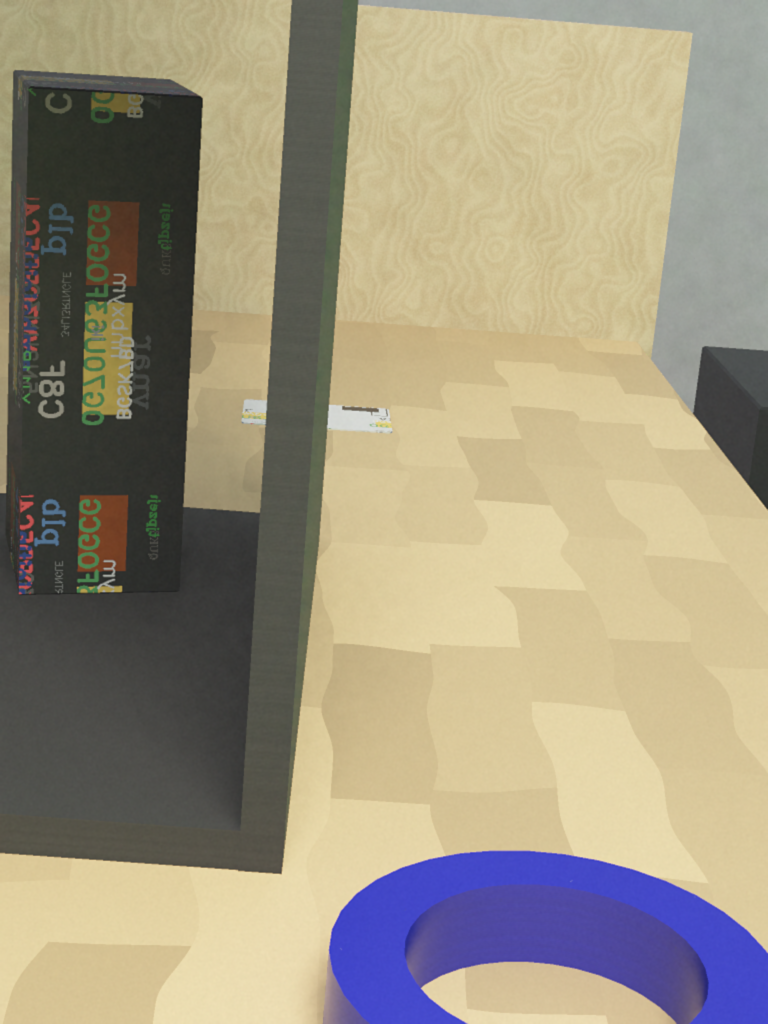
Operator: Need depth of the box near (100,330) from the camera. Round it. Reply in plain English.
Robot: 66 cm or so.
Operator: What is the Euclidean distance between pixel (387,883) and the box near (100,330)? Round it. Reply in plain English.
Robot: It's about 27 cm.
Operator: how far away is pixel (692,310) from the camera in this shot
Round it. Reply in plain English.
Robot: It's about 414 cm away.
